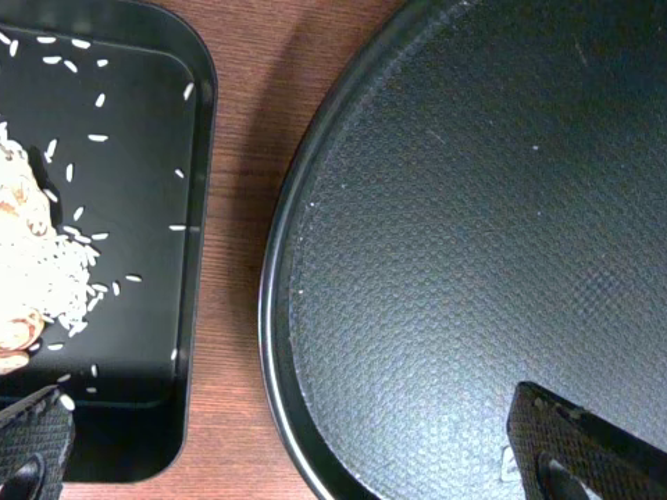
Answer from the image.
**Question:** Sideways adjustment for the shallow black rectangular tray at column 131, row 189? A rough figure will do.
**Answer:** left 7 cm

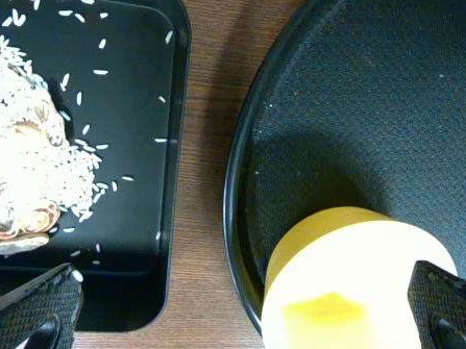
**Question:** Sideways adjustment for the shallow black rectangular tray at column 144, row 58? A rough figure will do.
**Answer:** left 6 cm

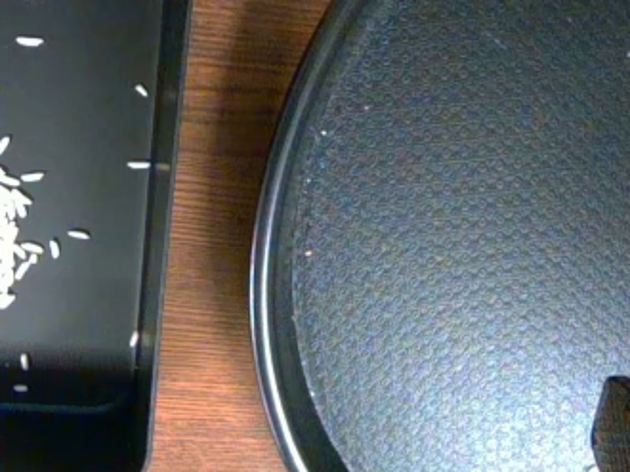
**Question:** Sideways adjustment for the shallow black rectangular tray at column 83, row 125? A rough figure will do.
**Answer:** left 7 cm

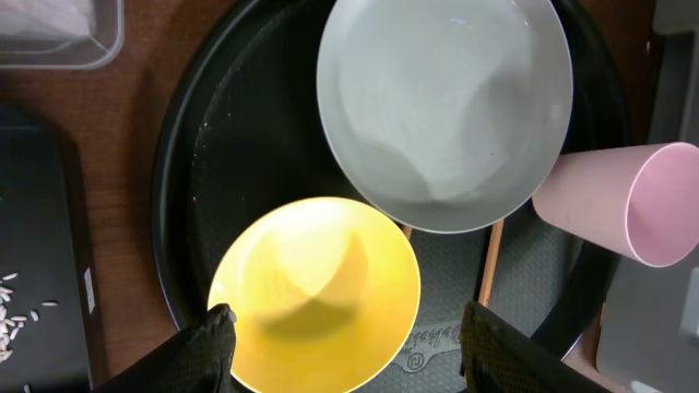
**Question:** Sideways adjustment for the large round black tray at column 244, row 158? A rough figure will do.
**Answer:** left 6 cm

